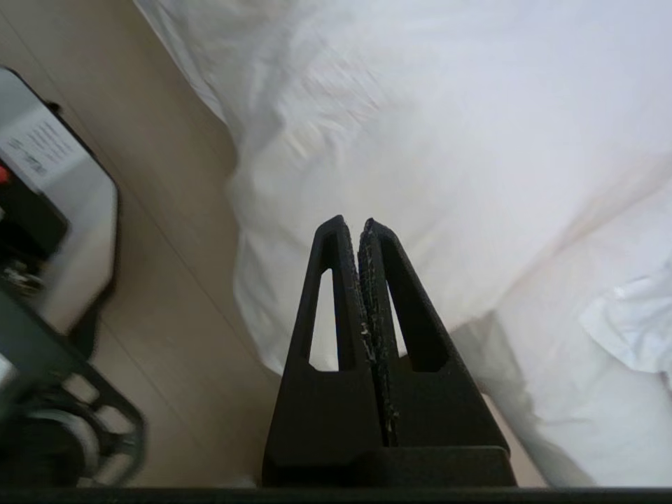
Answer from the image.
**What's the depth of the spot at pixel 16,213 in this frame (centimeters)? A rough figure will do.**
66 centimeters

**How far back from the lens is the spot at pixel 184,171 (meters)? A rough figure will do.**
0.99 meters

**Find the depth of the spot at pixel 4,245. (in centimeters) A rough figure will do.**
65 centimeters

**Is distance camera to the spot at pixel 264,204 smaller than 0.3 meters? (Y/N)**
N

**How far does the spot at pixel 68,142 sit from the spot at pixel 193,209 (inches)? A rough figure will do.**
12 inches

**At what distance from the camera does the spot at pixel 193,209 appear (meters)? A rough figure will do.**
0.99 meters

